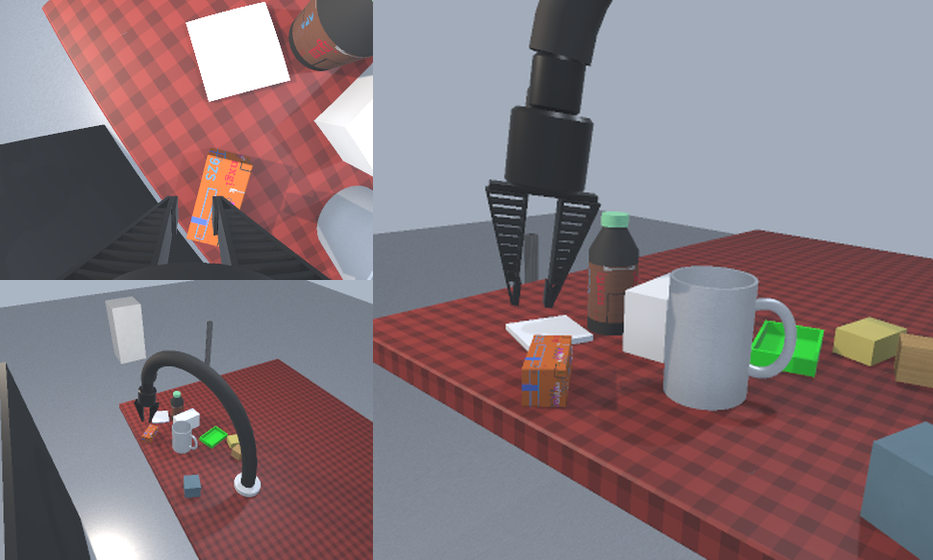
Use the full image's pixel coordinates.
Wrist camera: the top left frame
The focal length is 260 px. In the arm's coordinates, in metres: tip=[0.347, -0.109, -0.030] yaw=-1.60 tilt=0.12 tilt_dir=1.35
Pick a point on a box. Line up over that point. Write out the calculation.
Box: at (218, 182)
Spot straight below the gripper: (200, 188)
Gap right in the picture ≈ 0.014 m
Gap up in the picture ≈ 0.006 m
Picture right, in the arm's axes = (cos(yaw), sin(yaw)) = (cos(-1.60), sin(-1.60)) = (-0.029, -1.000)
Picture up, in the arm's axes = (-sin(yaw), cos(yaw)) = (1.000, -0.029)
Move = gap right × picture right + gap up × picture up = 0.014 × (-0.029, -1.000) + 0.006 × (1.000, -0.029) = (0.006, -0.014) m
New position = tip + move = (0.347, -0.109) + (0.006, -0.014) = (0.353, -0.123) m
Distance to move = √(0.006² + (-0.014)²) = 0.015 m
Lined up before the move (within 0.02 m)? 0.015 < 0.02, so yes
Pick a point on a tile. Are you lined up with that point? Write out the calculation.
Tile: at (238, 51)
Spot straight below the gripper: (200, 188)
Gap right in the picture ≈ 0.029 m
Gap up in the picture ≈ 0.111 m
Picture right, in the arm's axes = (cos(yaw), sin(yaw)) = (cos(-1.60), sin(-1.60)) = (-0.029, -1.000)
Picture up, in the arm's axes = (-sin(yaw), cos(yaw)) = (1.000, -0.029)
Move = gap right × picture right + gap up × picture up = 0.029 × (-0.029, -1.000) + 0.111 × (1.000, -0.029) = (0.110, -0.032) m
New position = tip + move = (0.347, -0.109) + (0.110, -0.032) = (0.457, -0.141) m
Distance to move = √(0.110² + (-0.032)²) = 0.115 m
Lined up (within 0.02 m)? 0.115 ≥ 0.02, so no
